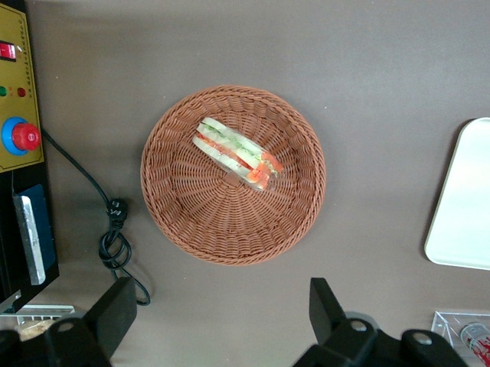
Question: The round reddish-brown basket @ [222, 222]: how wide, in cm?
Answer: That'd be about 29.1cm.

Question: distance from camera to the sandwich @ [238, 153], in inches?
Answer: Roughly 16.0in.

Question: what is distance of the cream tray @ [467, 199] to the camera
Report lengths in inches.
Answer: 20.3in from the camera.

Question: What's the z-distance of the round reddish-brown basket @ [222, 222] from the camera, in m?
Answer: About 0.534m from the camera.

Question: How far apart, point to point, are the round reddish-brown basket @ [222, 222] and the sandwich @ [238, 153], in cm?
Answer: 17.0cm

